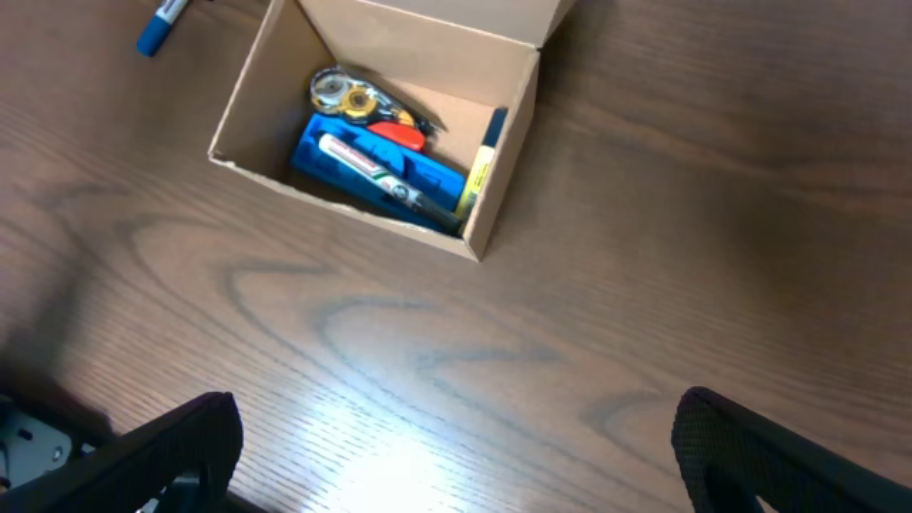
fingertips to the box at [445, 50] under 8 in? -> no
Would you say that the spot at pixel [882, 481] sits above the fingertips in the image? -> no
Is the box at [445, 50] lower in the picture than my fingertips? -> no
